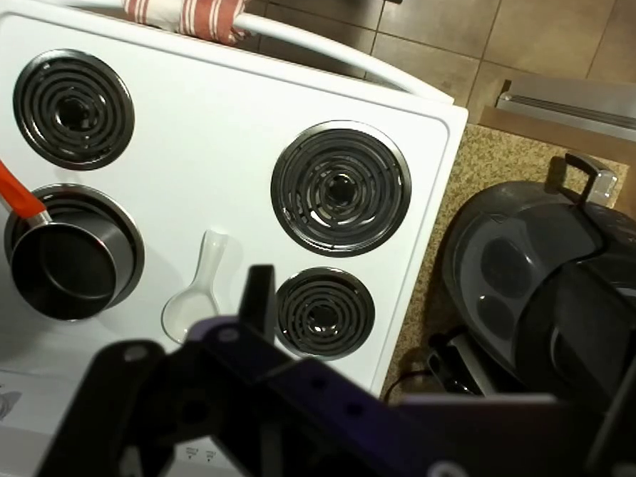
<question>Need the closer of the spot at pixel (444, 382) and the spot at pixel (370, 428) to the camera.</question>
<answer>spot at pixel (370, 428)</answer>
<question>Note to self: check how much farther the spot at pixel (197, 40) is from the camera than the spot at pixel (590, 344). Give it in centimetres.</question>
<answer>65.3</answer>
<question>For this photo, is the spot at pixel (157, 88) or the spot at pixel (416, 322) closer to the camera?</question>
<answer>spot at pixel (157, 88)</answer>
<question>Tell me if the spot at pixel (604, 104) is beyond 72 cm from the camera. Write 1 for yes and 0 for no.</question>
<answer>1</answer>
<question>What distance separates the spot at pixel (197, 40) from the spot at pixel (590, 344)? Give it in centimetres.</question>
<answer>77.6</answer>
